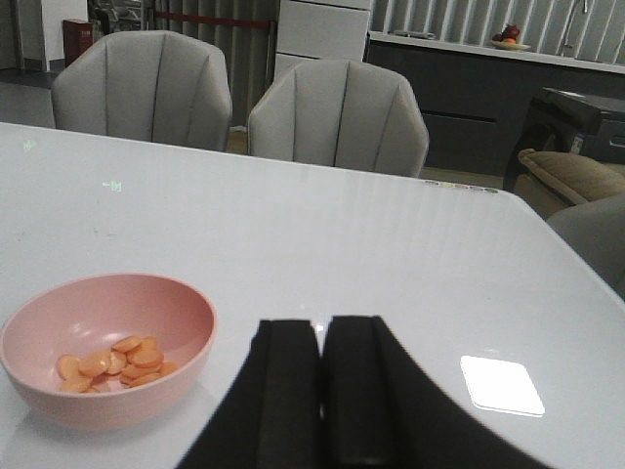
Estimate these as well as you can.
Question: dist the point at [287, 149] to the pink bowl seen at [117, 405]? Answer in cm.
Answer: 106.7

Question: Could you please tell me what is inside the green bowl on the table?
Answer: The bowl is pink; it holds orange slices.

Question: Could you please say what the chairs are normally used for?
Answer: Sitting on.

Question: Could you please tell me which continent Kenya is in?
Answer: Africa.

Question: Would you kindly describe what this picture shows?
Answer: A dark gripper is over a white table with a pink bowl of orange slices and a white square on it, with grey chairs and a counter behind.

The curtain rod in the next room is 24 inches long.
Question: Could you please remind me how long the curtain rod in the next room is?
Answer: The curtain rod is 24 inches long.

